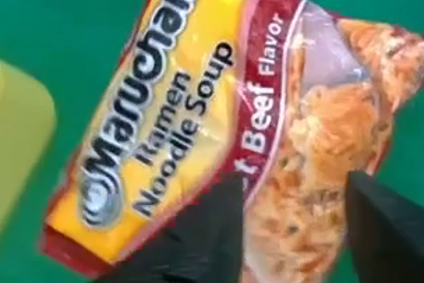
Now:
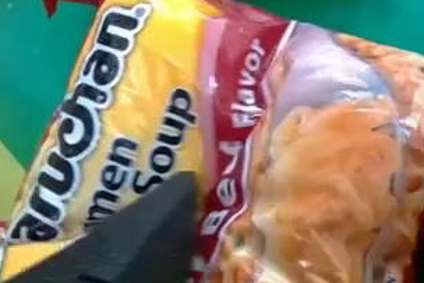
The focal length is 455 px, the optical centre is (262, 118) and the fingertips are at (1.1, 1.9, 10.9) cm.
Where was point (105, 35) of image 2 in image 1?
out of view
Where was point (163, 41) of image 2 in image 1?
[215, 7]
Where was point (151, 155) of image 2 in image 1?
[198, 85]
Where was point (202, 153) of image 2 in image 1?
[234, 88]
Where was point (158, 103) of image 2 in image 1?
[207, 50]
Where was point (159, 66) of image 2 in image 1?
[210, 24]
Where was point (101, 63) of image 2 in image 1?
[167, 17]
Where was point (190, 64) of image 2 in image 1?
[232, 25]
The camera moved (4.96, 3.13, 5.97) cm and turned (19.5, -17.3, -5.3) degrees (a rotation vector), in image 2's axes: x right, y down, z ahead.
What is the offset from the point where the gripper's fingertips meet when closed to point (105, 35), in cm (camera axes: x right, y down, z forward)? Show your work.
Match in image 1: out of view, so can't triangulate
Depth by eye ≈ 10.9 cm
Right of the camera = (x - centre x) × depth / focal length = (105 - 262) × 10.9 / 455 = -3.8 cm
Down from the camera = (y - centre y) × depth / focal length = (35 - 118) × 10.9 / 455 = -2.0 cm
Offset = (right, down, depth) - fingertips = (-3.8, -2.0, 10.9) - (1.1, 1.9, 10.9) = (-4.9, -3.9, 0.0) cm
If I closed now, would that point be between the fingertips? no
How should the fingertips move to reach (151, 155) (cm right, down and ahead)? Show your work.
Match in image 1: (198, 85)
Lens distortion: small
Corrected for the turn = (198, 85) rotated by (-19.5, 17.3, 5.3) degrees = (334, 245)
Parallax in x = 334 - 151 = 183 px
Pixels from centre = 334 - 262 = 72 px
Depth = (focal length × move right - pixels from centre × move ahead) / parallax = (455 × 4.96 - 72 × 5.97) / 183 = (2256.8 - 429.84) / 183 = 1826.96 / 183 = 10.0 cm
Right of the camera = (x - centre x) × depth / focal length = (151 - 262) × 10.0 / 455 = -2.4 cm
Down from the camera = (y - centre y) × depth / focal length = (155 - 118) × 10.0 / 455 = 0.8 cm
Offset = (right, down, depth) - fingertips = (-2.4, 0.8, 10.0) - (1.1, 1.9, 10.9) = (-3.5, -1.1, -0.9) cm
If I closed now, would that point be between the fingertips? maybe
